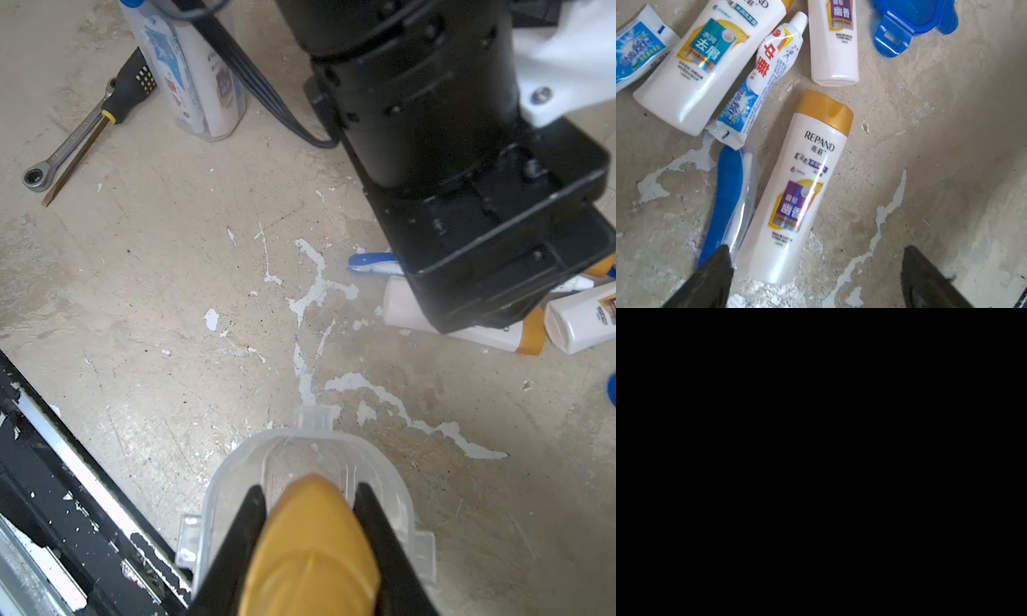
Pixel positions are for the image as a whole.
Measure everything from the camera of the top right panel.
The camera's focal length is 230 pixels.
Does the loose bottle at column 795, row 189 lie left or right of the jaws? Left
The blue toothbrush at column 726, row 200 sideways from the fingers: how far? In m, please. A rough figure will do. Left by 0.06m
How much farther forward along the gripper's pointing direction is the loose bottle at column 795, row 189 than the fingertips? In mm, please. 54mm
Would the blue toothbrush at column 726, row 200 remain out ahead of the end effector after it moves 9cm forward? No
